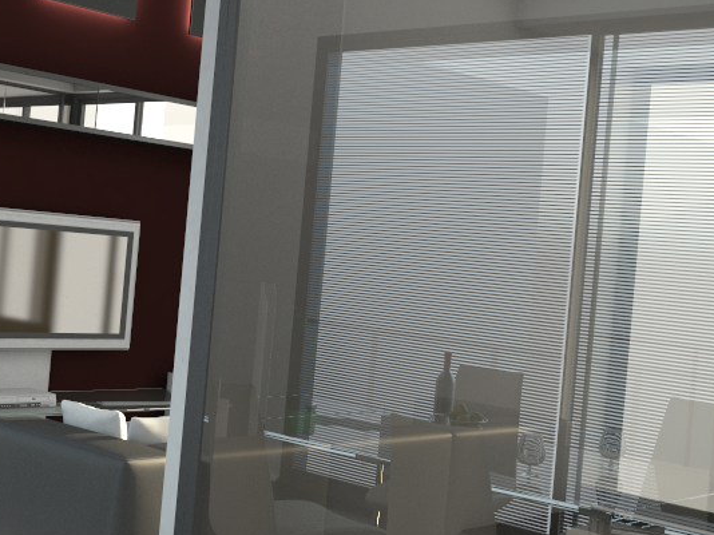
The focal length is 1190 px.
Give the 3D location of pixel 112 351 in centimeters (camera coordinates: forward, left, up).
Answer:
(763, 154, -53)

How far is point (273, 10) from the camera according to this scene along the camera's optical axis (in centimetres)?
250

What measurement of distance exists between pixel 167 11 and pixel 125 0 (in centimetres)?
36

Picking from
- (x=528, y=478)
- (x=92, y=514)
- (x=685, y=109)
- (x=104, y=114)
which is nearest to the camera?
(x=685, y=109)

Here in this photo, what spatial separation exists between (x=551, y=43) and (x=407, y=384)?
2.20ft

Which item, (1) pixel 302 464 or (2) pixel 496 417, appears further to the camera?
(1) pixel 302 464

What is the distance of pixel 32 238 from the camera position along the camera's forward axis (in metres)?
6.95

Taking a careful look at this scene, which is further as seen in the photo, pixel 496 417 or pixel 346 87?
pixel 346 87

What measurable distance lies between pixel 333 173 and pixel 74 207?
5.28 metres

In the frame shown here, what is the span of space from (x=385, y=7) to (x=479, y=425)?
2.69ft

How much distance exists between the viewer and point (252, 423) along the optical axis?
8.14 ft

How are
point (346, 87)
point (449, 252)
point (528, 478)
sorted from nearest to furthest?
1. point (528, 478)
2. point (449, 252)
3. point (346, 87)

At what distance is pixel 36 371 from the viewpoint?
7.17m

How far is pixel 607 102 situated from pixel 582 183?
140mm

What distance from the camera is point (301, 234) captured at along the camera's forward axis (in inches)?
94.7

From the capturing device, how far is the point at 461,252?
2114 mm

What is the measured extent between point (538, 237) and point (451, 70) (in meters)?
0.37

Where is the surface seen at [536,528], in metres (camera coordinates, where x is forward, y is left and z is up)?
(1.97, -0.30, -0.44)

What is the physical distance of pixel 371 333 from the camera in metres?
2.26

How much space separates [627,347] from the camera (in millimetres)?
1869

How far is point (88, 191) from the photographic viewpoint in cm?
742

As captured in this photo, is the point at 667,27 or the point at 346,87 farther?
the point at 346,87

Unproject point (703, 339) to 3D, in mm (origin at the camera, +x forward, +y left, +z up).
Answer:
(1776, -527, -109)
